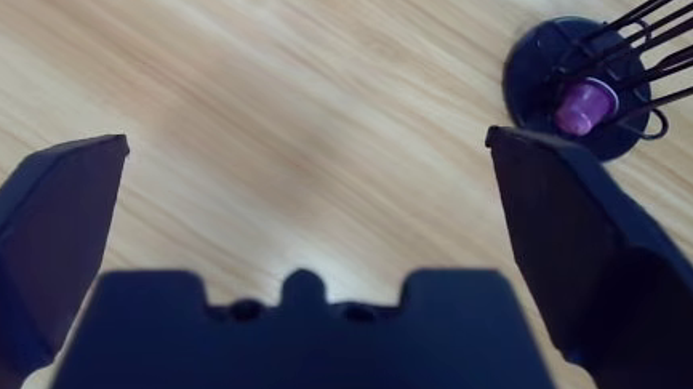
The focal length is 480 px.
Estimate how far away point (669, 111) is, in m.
0.357
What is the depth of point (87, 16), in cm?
32.2
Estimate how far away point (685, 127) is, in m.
0.356
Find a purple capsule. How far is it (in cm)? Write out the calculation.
Pixel: (581, 100)
Edges: (570, 87), (598, 126)
Span in the image = √((598 - 570)² + (126 - 87)²) = 48 px
Actual span ≈ 3.2 cm
Depth = focal length · actual span / span in the image = 480 · 3.2 / 48 = 32.0 cm
